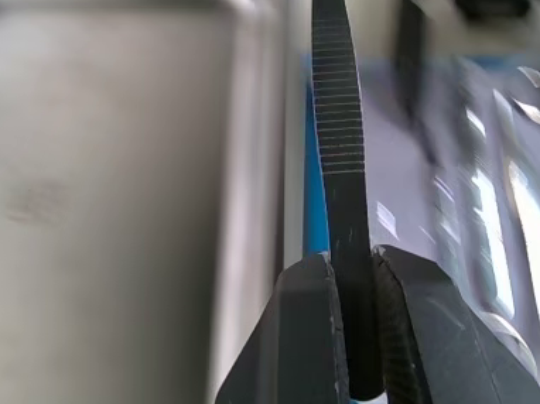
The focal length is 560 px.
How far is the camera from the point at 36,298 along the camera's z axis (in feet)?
0.742

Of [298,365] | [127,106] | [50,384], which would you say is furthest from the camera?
[127,106]

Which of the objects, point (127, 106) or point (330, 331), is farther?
point (127, 106)

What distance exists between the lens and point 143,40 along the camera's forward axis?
0.945ft

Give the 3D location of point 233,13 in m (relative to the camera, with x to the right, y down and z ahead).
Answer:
(-0.018, -0.097, 0.289)

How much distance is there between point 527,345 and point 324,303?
0.157 metres

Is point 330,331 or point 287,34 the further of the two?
point 287,34

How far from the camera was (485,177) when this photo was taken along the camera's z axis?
0.234 metres

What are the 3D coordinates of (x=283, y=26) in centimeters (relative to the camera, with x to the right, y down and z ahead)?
(0.7, -8.8, 28.1)

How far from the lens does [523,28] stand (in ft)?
0.896

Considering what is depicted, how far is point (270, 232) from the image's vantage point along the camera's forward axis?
0.738 ft

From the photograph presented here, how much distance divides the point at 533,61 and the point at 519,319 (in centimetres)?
13.2

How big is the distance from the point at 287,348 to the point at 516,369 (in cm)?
2.7

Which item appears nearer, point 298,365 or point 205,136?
point 298,365

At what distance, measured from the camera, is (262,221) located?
22.8cm

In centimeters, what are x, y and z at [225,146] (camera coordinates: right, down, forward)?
(-1.9, -2.5, 24.9)

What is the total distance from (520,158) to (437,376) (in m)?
0.201

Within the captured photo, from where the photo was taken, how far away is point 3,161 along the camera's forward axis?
261mm

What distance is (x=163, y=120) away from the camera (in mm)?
261

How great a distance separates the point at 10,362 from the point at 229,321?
0.086 meters

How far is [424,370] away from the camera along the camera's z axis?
62 millimetres

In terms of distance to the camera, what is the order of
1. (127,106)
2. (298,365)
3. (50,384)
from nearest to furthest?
(298,365), (50,384), (127,106)

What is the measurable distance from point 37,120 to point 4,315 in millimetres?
96
